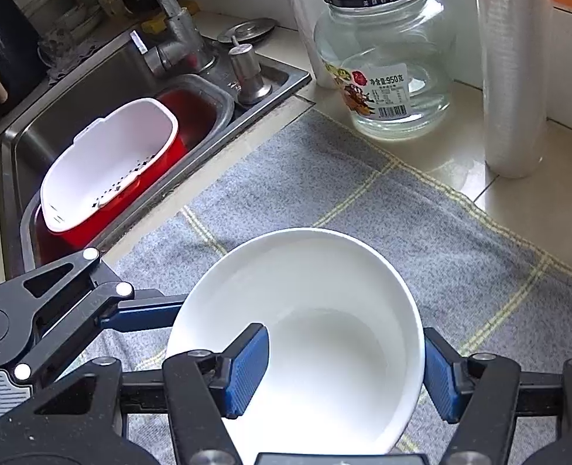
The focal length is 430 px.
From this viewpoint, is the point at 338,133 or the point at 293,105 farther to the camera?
the point at 293,105

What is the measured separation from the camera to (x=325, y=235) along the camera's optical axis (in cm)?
16.2

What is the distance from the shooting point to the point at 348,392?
152 mm

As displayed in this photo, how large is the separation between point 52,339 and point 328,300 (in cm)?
11.9

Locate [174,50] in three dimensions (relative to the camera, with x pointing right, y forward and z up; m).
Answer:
(-0.160, 0.554, 0.248)

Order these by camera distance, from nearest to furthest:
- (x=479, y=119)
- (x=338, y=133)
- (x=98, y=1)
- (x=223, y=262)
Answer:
(x=223, y=262), (x=479, y=119), (x=338, y=133), (x=98, y=1)

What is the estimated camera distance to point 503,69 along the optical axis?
0.237 meters

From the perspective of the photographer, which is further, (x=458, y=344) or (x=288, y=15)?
(x=288, y=15)

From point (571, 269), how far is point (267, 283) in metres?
0.198

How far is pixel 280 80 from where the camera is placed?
0.488 metres

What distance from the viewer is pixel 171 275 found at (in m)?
0.358

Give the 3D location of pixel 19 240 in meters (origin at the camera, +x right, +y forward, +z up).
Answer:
(-0.370, 0.521, -0.010)

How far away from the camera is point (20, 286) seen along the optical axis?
177mm

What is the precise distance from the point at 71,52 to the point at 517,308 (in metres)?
1.024

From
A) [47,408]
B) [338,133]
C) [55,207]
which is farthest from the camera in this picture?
[55,207]

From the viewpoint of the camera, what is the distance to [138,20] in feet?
2.834

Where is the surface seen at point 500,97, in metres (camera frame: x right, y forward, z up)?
(0.140, 0.255, 0.091)

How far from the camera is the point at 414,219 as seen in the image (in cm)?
30.3

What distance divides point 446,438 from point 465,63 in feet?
1.040

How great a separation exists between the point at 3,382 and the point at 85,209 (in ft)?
1.489

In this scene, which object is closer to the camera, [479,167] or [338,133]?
[479,167]

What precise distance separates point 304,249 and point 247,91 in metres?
0.363

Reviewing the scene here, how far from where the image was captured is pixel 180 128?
20.66 inches
